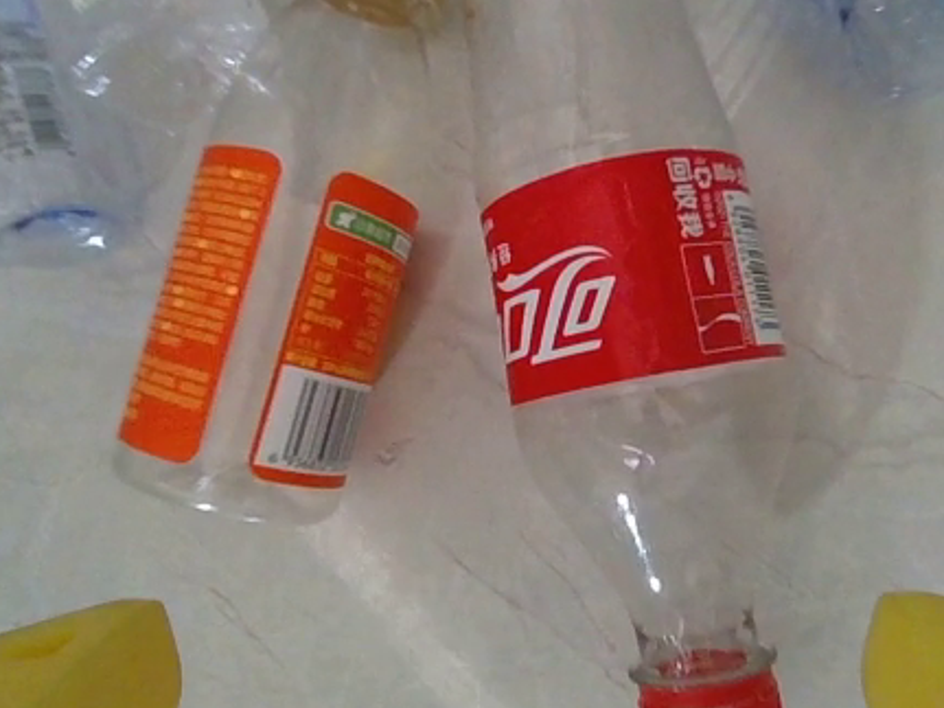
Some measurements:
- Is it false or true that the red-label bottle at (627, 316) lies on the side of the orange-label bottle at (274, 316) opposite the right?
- False
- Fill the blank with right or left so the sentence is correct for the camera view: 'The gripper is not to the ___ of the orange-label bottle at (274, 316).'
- Left
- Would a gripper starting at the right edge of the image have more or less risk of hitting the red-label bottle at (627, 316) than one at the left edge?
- More
